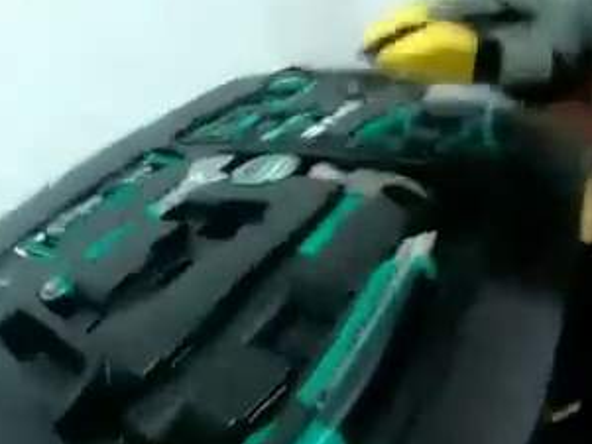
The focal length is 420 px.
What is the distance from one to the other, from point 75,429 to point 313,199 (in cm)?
19.5

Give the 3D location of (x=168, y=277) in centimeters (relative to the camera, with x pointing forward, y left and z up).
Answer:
(24.5, 7.8, -3.3)

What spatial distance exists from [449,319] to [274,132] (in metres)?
0.290

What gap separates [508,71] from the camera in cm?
17.9

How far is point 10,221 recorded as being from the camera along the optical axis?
485mm

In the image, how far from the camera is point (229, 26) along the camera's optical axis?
86.4cm

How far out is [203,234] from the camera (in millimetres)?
283

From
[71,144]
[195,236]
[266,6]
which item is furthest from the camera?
[266,6]

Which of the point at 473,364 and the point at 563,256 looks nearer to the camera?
the point at 473,364

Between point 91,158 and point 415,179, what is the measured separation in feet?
1.801

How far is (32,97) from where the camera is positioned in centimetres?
55.4

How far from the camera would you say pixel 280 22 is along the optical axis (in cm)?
98.9

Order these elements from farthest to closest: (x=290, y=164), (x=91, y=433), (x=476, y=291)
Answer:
(x=290, y=164) > (x=476, y=291) > (x=91, y=433)

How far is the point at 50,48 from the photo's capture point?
22.06 inches

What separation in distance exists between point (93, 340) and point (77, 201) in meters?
0.233

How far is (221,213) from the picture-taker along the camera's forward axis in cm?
29.6

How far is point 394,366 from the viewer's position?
15.6 centimetres

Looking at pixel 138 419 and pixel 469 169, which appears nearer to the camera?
pixel 138 419

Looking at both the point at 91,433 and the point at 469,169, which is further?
the point at 469,169

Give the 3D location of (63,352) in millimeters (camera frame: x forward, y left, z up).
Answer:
(186, 122, -65)

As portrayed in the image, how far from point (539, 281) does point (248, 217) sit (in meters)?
0.190

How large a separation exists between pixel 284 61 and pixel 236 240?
899 mm

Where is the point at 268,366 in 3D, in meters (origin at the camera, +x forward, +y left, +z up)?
(0.160, 0.011, -0.058)
